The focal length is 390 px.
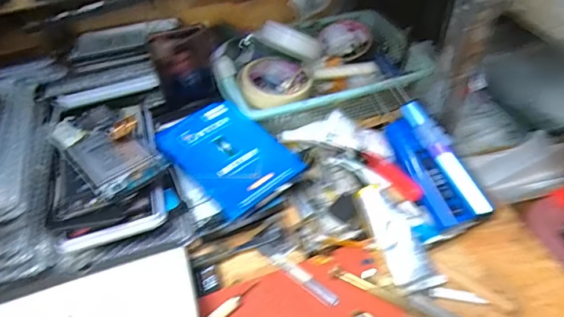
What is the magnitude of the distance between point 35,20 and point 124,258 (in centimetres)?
27.4

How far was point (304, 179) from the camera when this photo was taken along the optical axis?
47.2 cm

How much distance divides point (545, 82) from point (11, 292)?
2.795 feet

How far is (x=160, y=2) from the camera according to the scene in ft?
1.597

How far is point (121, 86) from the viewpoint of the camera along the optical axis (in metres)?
0.481

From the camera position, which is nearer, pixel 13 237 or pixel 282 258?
pixel 13 237

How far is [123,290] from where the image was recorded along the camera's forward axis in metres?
0.524

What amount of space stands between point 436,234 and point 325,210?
0.399ft

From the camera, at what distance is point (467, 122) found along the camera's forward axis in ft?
2.170

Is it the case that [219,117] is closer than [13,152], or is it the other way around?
[13,152]

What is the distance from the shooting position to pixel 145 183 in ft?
1.292

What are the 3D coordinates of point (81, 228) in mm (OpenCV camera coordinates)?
(-192, 67, 376)

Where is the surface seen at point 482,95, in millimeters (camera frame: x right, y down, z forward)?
(361, -114, 704)

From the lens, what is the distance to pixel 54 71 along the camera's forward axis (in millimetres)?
445

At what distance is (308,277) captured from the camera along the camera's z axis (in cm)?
39.3

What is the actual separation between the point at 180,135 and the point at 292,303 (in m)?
0.218

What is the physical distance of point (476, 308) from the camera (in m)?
0.364

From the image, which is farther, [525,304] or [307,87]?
[307,87]

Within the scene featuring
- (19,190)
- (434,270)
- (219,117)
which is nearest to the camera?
(19,190)

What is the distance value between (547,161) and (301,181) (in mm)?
363

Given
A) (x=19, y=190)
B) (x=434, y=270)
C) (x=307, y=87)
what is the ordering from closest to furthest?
(x=19, y=190) < (x=434, y=270) < (x=307, y=87)

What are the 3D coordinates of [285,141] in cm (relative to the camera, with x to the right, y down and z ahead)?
(0.5, -2.2, 50.8)

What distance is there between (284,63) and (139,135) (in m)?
0.226
